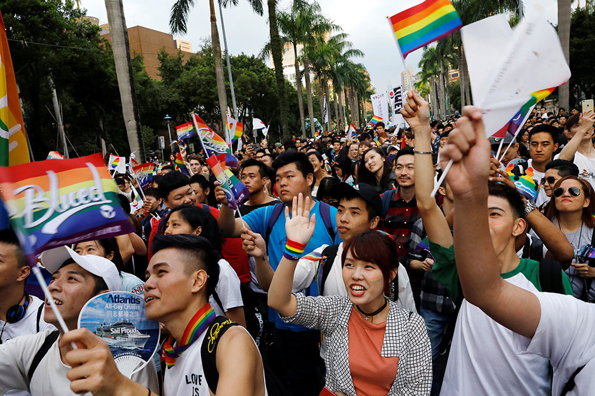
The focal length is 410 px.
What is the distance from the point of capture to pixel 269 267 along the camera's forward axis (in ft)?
9.39

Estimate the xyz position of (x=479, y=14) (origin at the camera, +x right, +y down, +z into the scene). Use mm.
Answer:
(11191, -11287, 25156)

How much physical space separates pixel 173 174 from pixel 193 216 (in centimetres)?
130

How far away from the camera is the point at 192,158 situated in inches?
329

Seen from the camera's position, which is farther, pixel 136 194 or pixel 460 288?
pixel 136 194

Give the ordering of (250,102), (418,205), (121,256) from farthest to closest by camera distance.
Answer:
(250,102) → (121,256) → (418,205)

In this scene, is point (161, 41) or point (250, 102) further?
point (161, 41)

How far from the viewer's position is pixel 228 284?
109 inches

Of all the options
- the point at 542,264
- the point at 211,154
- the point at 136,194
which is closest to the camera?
the point at 542,264

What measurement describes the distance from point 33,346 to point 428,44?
8.47 ft

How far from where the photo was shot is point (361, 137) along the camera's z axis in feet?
35.0

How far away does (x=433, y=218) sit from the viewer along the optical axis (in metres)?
2.29

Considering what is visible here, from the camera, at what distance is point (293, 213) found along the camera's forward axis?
2.39 m

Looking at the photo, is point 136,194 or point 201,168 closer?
point 136,194

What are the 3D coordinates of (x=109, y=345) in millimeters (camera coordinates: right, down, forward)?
(-853, 670, 1854)

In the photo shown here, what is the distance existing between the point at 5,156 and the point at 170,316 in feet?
4.59

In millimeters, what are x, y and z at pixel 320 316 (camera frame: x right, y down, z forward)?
(131, 681, 2342)

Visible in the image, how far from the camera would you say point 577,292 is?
2918mm

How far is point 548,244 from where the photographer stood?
8.37 feet

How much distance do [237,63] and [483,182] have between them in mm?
42848

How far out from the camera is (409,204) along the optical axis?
13.0 ft

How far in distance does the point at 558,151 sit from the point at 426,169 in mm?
5705

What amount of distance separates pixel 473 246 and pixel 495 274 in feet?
0.41
